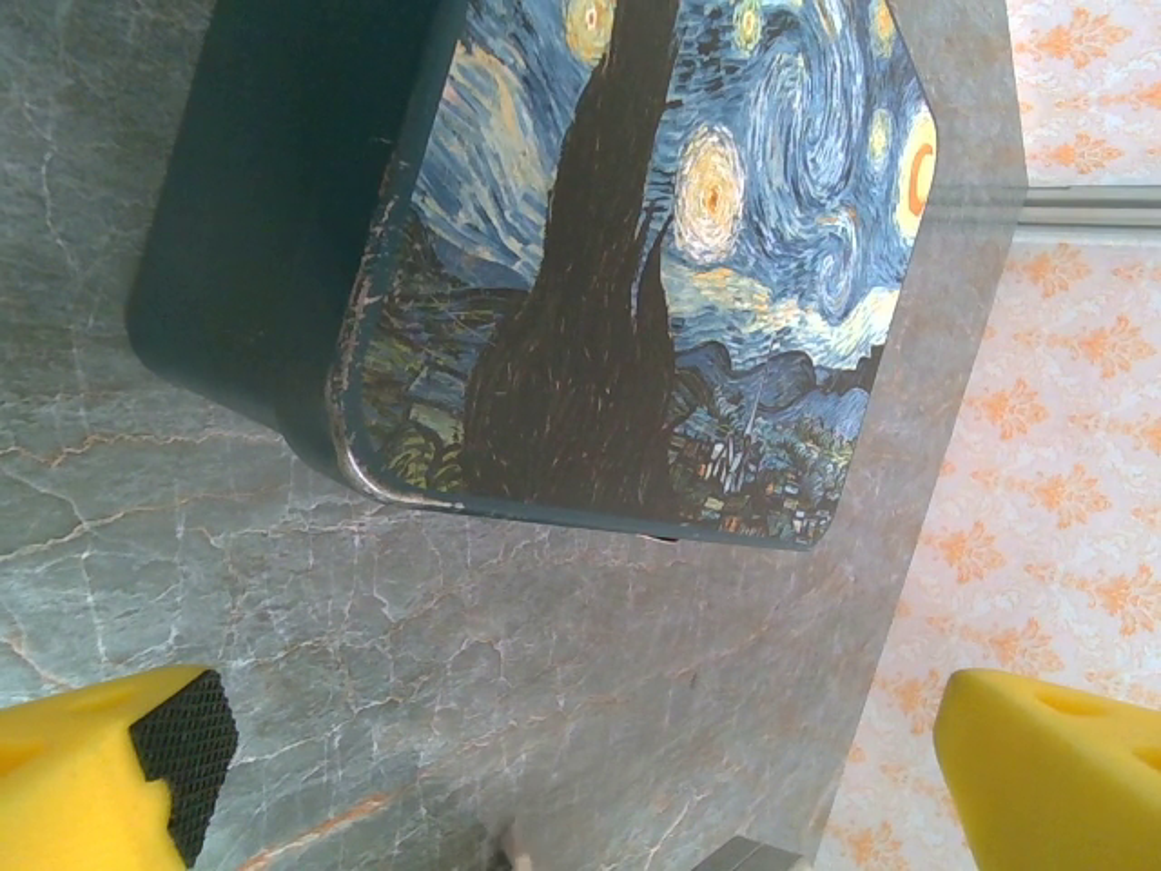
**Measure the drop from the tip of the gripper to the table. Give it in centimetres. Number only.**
9.4

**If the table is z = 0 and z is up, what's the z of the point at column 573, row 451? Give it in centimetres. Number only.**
7.5

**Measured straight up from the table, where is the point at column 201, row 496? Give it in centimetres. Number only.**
0.0

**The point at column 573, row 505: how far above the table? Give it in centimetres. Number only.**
7.5

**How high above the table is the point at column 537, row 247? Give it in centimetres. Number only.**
7.4

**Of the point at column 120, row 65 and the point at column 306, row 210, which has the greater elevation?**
point at column 306, row 210

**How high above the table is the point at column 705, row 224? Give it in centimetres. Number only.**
7.5

